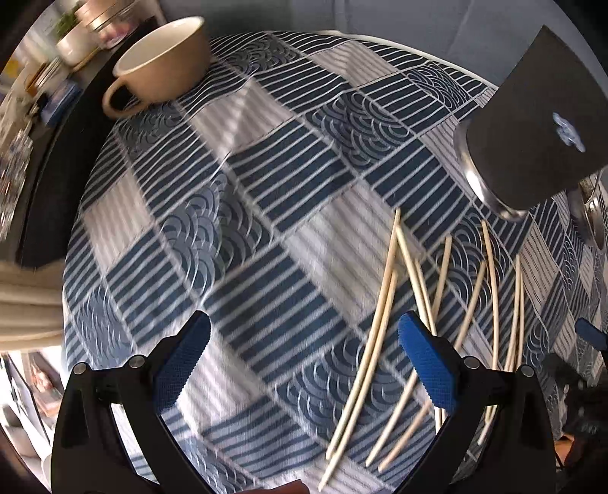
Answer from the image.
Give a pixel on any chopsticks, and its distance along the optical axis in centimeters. 383,326, 13.7 cm
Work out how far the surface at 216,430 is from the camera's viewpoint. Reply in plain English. I'd estimate 11.7 cm.
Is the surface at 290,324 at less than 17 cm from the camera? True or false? true
